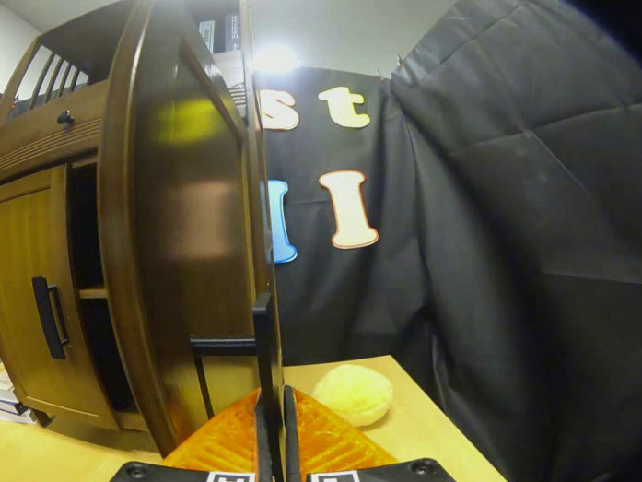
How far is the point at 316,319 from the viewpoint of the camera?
3.413ft

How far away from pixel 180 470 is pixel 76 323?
42.4 cm

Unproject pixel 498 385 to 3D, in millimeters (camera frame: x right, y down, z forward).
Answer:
(518, 426, 622)

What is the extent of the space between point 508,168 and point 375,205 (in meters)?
0.570

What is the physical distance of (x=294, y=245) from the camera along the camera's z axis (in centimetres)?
103.1

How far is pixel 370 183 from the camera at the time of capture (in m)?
1.107

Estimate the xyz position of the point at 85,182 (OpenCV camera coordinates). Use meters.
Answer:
(-0.376, -0.122, 0.363)

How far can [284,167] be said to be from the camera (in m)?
1.052

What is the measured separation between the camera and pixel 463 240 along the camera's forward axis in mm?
845

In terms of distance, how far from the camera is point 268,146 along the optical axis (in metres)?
1.050

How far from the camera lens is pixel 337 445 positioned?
79 millimetres

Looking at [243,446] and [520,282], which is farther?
[520,282]

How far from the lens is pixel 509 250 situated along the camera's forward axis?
63.7 centimetres

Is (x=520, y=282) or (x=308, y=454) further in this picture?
(x=520, y=282)

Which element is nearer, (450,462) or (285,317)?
(450,462)

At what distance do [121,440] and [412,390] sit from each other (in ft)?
2.270

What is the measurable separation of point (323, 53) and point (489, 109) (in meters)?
0.944
